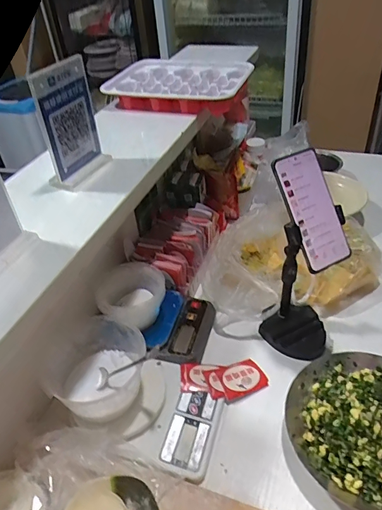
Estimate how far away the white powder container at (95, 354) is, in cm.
60.5
